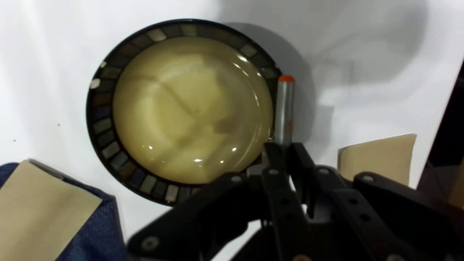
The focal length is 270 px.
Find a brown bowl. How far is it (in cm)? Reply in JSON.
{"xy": [170, 112], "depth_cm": 30.3}
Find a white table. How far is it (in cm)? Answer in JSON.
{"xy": [39, 68], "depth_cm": 27.9}
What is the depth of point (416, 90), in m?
0.323
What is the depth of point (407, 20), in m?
0.285
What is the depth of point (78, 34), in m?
0.268
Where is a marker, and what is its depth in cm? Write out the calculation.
Position in the image: (285, 108)
Opposite edges: (282, 145), (287, 75)
Apparent size = √((287 − 282)² + (145 − 75)²) = 70 px
Real size ≈ 4.2 cm
Depth = focal length × real size / apparent size = 270 × 4.2 / 70 = 16.2 cm
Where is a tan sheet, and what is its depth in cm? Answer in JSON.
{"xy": [381, 159], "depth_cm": 36.4}
